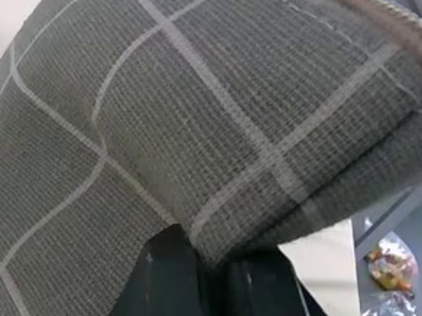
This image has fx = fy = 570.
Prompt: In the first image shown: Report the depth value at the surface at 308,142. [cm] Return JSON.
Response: {"value_cm": 8.0}

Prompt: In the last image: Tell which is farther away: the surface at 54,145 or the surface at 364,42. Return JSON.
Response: {"value": "surface at 54,145"}

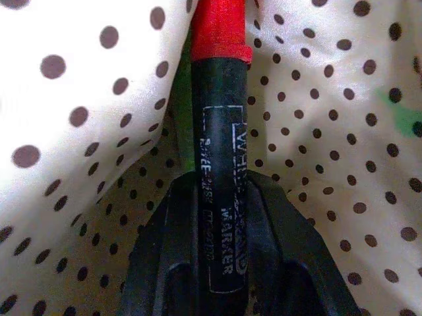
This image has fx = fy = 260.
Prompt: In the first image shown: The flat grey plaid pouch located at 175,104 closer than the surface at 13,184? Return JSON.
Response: {"value": true}

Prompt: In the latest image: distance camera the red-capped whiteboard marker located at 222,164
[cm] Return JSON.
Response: {"value_cm": 8.4}

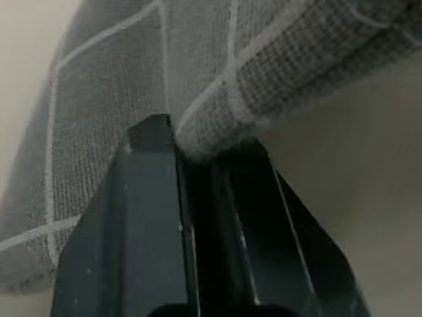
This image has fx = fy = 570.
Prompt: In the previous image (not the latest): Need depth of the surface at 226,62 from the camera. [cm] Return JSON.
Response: {"value_cm": 8.0}

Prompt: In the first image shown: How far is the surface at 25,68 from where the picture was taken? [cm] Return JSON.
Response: {"value_cm": 14.8}

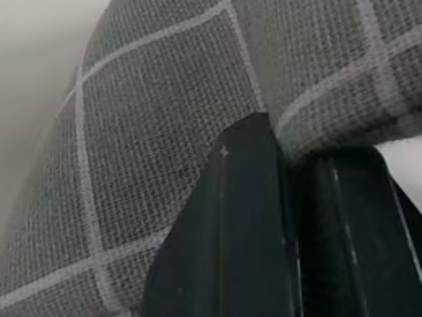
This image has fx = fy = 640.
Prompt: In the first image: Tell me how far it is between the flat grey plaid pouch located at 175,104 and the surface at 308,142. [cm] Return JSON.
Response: {"value_cm": 2.7}

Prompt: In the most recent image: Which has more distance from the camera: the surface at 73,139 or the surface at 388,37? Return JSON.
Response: {"value": "surface at 73,139"}

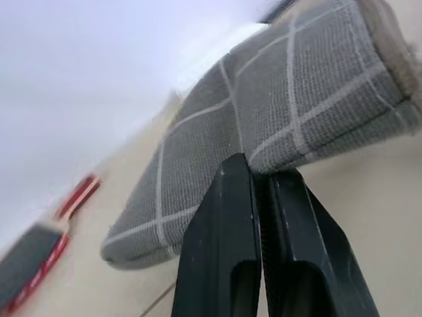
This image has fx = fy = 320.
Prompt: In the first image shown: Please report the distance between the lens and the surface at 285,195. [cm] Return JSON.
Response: {"value_cm": 7.9}

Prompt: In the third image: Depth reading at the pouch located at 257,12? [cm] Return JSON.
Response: {"value_cm": 6.8}

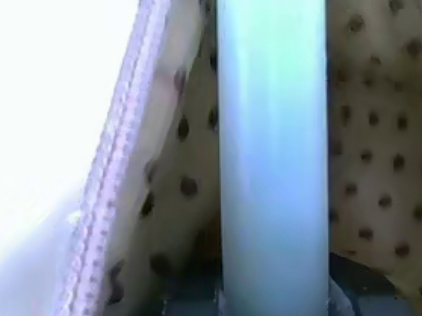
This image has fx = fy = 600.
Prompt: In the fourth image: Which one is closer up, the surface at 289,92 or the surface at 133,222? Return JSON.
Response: {"value": "surface at 289,92"}

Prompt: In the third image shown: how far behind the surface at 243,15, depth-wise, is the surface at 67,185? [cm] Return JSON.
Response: {"value_cm": 4.4}

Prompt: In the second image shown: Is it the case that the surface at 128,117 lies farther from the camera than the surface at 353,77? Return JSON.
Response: {"value": false}

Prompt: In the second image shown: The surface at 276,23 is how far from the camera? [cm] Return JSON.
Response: {"value_cm": 10.4}

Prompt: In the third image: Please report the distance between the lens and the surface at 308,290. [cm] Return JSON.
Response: {"value_cm": 6.4}

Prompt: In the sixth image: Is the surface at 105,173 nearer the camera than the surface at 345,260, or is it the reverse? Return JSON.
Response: {"value": "surface at 105,173"}

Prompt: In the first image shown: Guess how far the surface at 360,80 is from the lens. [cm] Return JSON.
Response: {"value_cm": 8.1}

